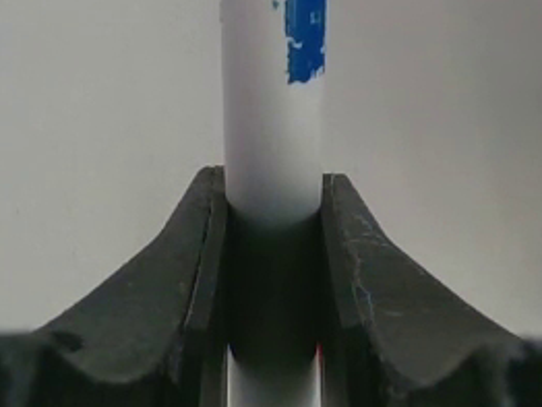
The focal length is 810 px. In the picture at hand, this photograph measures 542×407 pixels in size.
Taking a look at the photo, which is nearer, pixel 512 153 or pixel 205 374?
pixel 205 374

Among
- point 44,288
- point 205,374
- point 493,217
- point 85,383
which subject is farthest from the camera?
point 493,217

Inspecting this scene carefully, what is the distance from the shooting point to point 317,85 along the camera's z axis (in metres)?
0.113

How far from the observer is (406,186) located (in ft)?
1.342

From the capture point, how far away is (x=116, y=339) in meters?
0.079

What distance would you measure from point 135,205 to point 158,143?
3.2 centimetres

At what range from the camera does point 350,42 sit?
415 millimetres

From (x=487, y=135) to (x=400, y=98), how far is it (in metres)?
0.050

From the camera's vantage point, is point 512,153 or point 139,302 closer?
point 139,302

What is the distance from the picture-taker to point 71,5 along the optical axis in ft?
1.303

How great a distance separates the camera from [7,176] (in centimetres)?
38.3

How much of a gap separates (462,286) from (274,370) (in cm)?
29.0

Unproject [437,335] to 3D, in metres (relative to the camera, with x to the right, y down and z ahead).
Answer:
(0.016, 0.012, 0.079)

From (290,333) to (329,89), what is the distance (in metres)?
0.293

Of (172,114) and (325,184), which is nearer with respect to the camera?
(325,184)

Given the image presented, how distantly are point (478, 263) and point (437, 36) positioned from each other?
0.120 metres

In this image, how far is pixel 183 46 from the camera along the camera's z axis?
40.2 centimetres

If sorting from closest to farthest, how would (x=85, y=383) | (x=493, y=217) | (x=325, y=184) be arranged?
(x=85, y=383)
(x=325, y=184)
(x=493, y=217)

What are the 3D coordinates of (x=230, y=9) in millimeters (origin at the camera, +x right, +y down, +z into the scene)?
(-5, -26, 105)

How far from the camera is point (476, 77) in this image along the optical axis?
0.422 metres

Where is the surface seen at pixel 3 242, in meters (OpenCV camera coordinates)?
(-0.124, 0.017, 0.379)

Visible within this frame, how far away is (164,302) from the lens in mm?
89

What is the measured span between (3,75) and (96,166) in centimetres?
6.4
